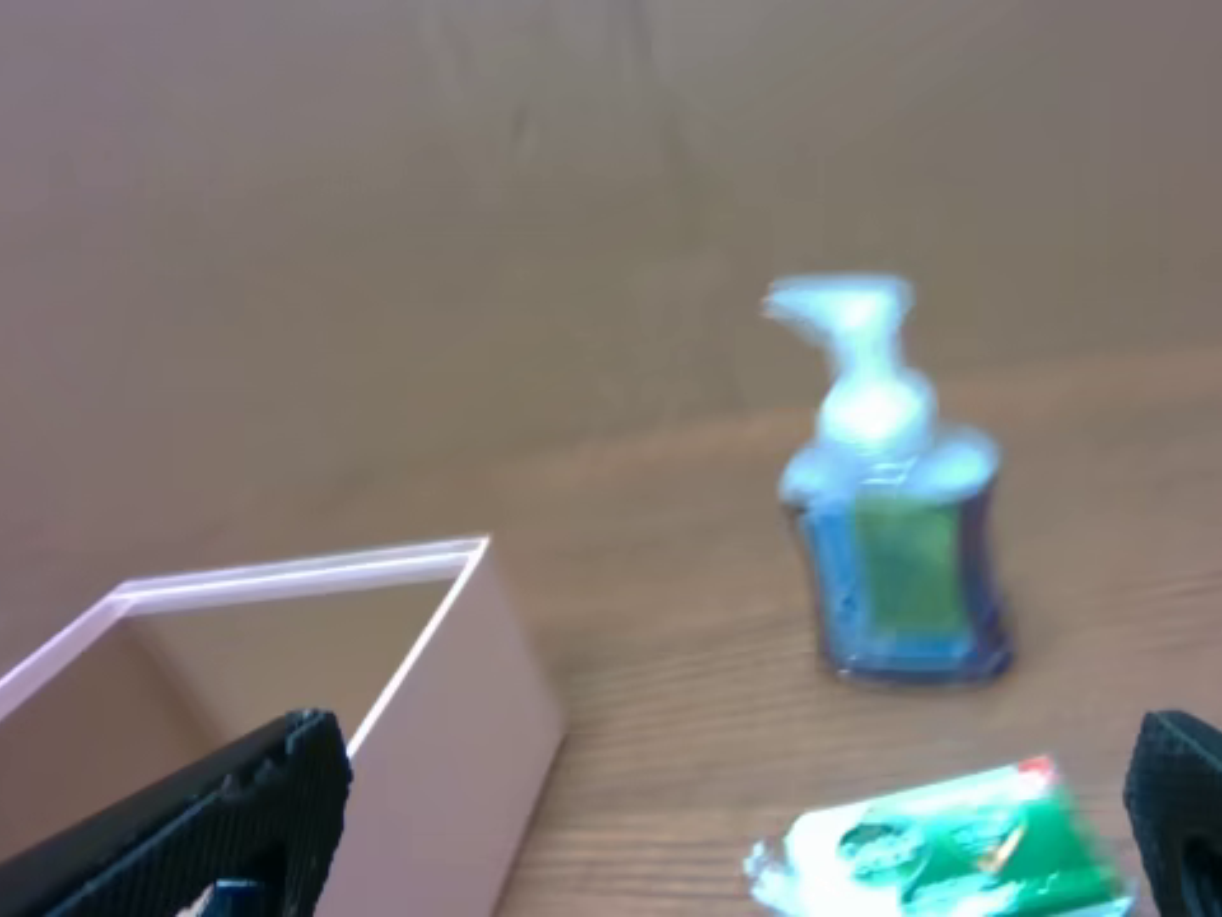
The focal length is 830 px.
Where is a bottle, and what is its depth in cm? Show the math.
Location: (889, 480)
Endpoints: (779, 486), (995, 471)
Apparent size = sqrt((995 - 779)**2 + (486 - 471)**2) = 217 px
Actual size ~ 8.3 cm
Depth = focal length * actual size / apparent size = 830 * 8.3 / 217 = 31.7 cm
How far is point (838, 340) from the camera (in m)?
0.294
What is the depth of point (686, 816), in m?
0.315
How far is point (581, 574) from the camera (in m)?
0.486
